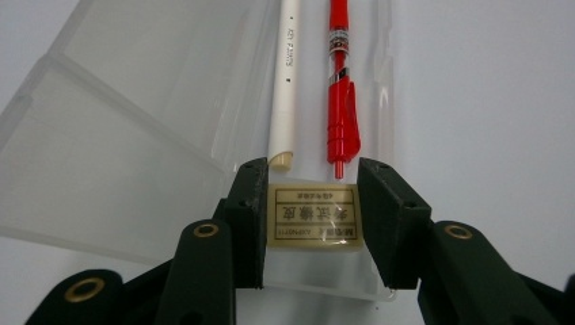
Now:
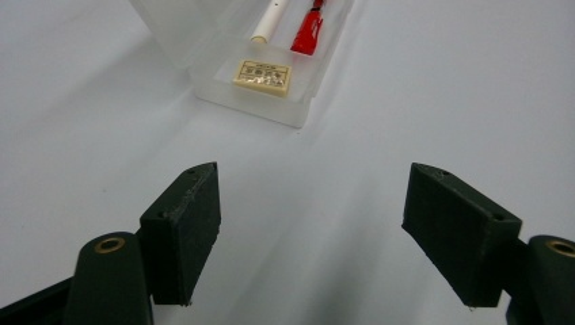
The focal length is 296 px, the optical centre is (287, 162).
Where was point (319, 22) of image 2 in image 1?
[351, 89]
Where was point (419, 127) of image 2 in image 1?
[533, 247]
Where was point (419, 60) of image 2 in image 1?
[495, 117]
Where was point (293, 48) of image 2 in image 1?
[330, 153]
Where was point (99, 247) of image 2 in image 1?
on the gripper
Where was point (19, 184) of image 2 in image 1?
out of view
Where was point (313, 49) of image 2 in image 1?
[357, 146]
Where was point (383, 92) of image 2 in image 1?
[465, 192]
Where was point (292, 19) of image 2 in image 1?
[307, 86]
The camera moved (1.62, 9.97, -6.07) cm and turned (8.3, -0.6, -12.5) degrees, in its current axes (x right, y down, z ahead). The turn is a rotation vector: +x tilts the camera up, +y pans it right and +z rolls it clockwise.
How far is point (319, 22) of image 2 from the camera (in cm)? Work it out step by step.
In image 1: (351, 89)
Lens distortion: small
Corrected for the turn = (351, 89) rotated by (-8.3, 0.6, 12.5) degrees = (362, 148)
Shift in y = 148 − 22 = 126 px
Pixels from centre = 148 − 162 = -14 px
Depth = (focal length × move down − pixels from centre × move ahead) ÷ shift = (296 × 9.97 − (-14) × (-6.07)) ÷ 126 = (2951.12 − 84.98) ÷ 126 = 2866.14 ÷ 126 = 22.7 cm
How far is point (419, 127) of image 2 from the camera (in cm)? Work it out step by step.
In image 1: (533, 247)
Lens distortion: small
Corrected for the turn = (533, 247) rotated by (-8.3, 0.6, 12.5) degrees = (525, 354)
Shift in y = 354 − 127 = 227 px
Pixels from centre = 354 − 162 = 192 px
Depth = (focal length × move down − pixels from centre × move ahead) ÷ shift = (296 × 9.97 − 192 × (-6.07)) ÷ 227 = (2951.12 − (-1165.44)) ÷ 227 = 4116.56 ÷ 227 = 18.1 cm
